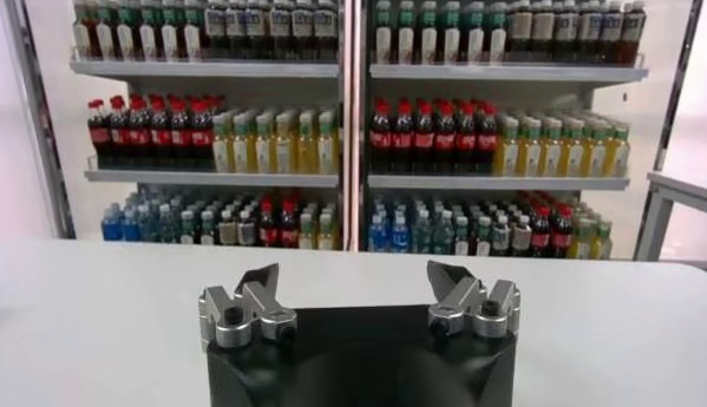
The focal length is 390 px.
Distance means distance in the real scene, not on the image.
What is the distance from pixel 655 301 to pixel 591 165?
103.6cm

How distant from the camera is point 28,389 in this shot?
0.948 ft

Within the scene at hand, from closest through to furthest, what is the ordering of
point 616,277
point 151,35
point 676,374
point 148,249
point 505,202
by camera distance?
point 676,374, point 616,277, point 148,249, point 151,35, point 505,202

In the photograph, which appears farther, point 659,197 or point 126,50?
point 126,50

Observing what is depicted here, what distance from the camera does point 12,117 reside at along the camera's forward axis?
2046mm

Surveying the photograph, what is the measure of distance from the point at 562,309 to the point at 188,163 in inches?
51.65

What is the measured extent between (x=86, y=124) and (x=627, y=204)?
6.573 ft

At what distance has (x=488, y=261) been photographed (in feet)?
1.674

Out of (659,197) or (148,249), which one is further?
(659,197)

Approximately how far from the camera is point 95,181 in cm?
141.2

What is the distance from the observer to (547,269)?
484 mm

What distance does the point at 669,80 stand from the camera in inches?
45.84

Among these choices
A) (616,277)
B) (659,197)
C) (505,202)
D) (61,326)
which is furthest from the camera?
(505,202)

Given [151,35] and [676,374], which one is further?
[151,35]

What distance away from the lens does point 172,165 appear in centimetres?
140.3

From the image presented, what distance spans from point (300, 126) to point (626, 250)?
124.4cm

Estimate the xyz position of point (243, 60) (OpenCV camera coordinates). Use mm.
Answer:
(-364, -473, 1317)

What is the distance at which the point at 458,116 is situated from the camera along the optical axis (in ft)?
4.349

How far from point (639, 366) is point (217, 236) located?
4.459ft

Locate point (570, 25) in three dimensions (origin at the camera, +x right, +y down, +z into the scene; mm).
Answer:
(692, -567, 1234)

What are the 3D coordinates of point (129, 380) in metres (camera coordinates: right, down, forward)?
(-0.172, 0.135, 0.298)

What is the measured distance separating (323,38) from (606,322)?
119.4cm

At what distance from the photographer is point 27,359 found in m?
0.320
